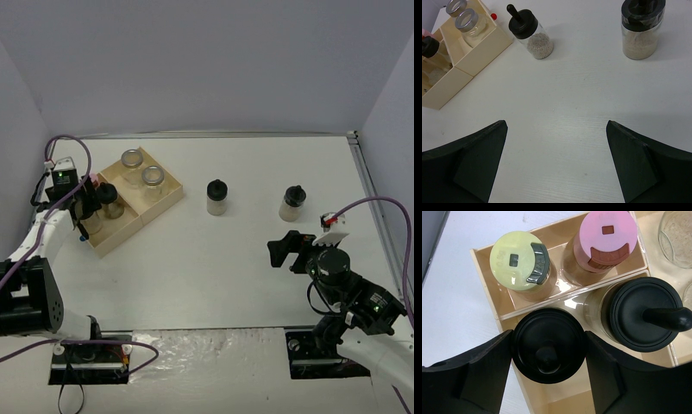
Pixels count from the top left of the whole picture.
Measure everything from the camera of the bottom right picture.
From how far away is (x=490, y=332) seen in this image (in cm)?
24.1

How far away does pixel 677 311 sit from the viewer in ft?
0.310

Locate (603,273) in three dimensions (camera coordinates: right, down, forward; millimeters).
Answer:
(47, -41, 161)

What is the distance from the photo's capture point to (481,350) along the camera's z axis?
9.6 centimetres

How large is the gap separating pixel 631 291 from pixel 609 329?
0.114 ft

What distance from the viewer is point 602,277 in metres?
0.177

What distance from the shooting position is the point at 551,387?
24.5 centimetres

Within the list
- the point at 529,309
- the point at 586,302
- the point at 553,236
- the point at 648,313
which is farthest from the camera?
the point at 586,302

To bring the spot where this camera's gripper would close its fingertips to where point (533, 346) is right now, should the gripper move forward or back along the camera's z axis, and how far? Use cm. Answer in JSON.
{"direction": "back", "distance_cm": 2.4}

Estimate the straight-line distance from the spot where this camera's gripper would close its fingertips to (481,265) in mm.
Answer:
97

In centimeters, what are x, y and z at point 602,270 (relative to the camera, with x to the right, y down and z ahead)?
(4.3, -4.0, 14.8)

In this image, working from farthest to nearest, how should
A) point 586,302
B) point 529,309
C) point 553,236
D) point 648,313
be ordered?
point 586,302, point 553,236, point 529,309, point 648,313

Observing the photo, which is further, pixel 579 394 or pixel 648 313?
pixel 579 394

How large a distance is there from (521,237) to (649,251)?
0.199 metres

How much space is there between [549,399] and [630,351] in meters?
0.140

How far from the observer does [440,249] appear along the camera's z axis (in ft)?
0.761

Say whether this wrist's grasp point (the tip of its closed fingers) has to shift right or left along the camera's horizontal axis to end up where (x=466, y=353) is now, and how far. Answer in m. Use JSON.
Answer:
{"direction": "left", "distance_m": 0.045}

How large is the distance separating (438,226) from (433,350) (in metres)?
0.189

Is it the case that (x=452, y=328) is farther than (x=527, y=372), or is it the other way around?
(x=452, y=328)

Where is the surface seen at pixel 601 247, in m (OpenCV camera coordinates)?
(0.036, -0.053, 0.128)

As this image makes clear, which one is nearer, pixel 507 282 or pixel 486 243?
pixel 507 282

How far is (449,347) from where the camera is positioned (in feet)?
0.790

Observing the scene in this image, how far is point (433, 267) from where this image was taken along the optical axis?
0.766 ft

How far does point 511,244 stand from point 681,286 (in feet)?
0.814

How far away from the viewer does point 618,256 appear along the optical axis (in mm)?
130

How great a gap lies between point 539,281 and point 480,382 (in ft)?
0.265

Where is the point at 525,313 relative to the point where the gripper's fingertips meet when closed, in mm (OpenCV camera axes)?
(-27, -19, 32)
